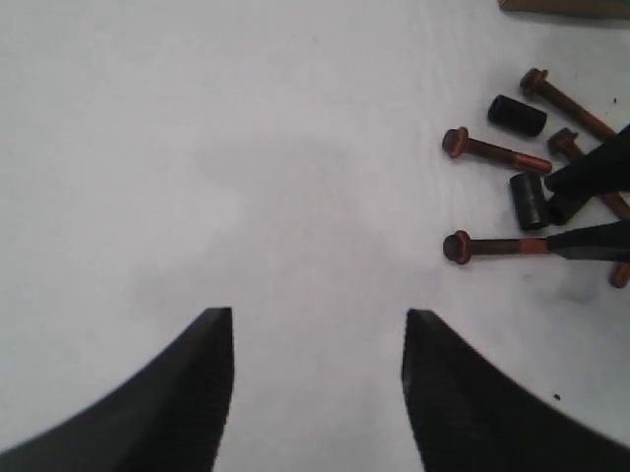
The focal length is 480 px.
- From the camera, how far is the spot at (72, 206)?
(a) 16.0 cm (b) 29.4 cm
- (b)
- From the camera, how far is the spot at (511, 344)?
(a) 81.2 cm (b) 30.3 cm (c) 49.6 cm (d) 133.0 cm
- (b)
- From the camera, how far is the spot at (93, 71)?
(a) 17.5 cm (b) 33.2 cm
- (b)
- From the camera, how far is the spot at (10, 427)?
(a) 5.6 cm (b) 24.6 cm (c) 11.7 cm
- (b)
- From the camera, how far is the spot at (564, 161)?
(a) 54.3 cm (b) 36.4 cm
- (b)
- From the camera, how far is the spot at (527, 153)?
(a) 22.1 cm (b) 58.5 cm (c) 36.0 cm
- (c)
